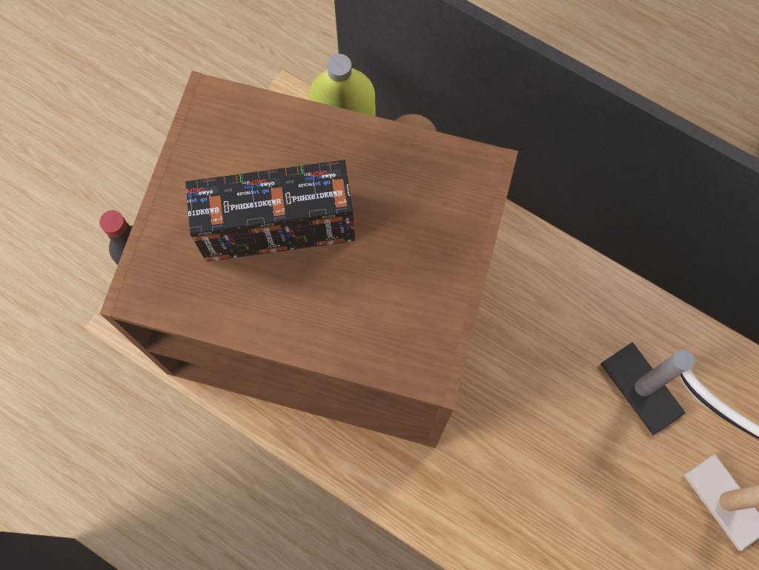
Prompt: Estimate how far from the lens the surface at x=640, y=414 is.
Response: 4.2 ft

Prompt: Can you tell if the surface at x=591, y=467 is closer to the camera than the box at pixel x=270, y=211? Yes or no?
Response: no

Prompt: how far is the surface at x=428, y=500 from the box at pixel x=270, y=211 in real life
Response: 1.7 ft

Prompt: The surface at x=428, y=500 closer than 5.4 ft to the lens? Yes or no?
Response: yes

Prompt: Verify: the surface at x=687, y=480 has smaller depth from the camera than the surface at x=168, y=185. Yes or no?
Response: no

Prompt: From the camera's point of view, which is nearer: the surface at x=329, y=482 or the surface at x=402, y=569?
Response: the surface at x=329, y=482

